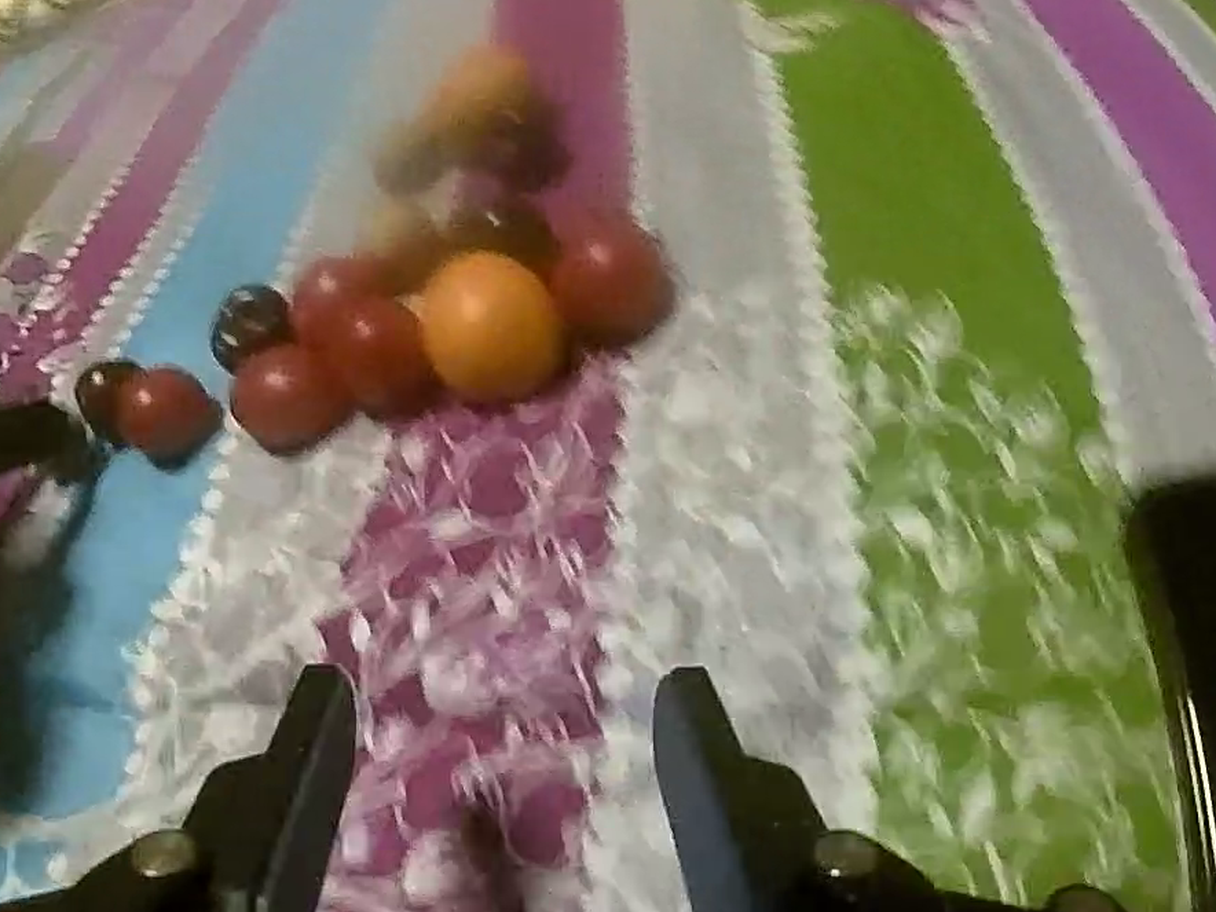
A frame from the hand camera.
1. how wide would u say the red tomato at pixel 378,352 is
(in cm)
Somewhere near 2.4 centimeters.
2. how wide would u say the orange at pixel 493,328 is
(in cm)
Somewhere near 3.2 centimeters.
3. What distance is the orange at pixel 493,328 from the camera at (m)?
Close to 0.193 meters.
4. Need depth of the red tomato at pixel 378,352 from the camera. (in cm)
20.7 centimeters from the camera.
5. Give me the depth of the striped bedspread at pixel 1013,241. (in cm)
17.4 centimeters.
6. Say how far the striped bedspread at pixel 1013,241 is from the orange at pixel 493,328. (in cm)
approx 13.3 centimeters
